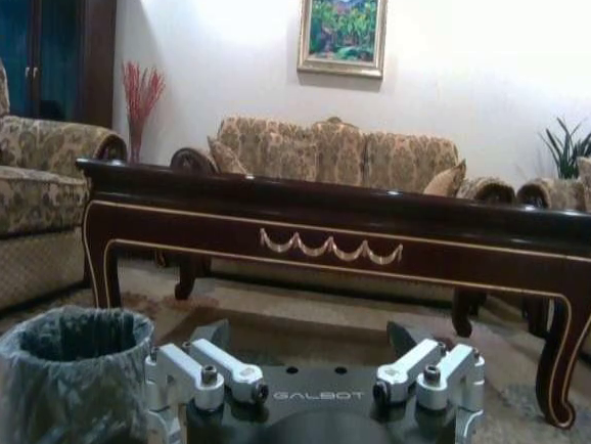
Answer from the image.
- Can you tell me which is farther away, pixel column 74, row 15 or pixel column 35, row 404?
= pixel column 74, row 15
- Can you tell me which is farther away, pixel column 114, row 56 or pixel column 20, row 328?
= pixel column 114, row 56
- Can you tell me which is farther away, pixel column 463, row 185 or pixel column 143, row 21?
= pixel column 143, row 21
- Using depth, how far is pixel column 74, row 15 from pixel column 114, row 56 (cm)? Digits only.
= 39
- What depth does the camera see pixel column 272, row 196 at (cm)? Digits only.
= 105
